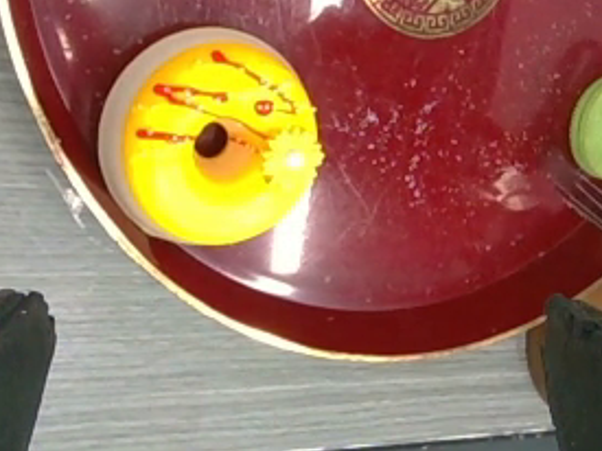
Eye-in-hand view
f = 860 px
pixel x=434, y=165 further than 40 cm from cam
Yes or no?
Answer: No.
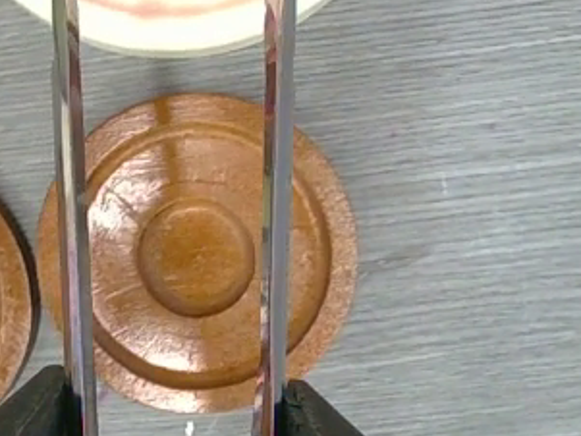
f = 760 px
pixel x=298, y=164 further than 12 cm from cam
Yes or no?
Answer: Yes.
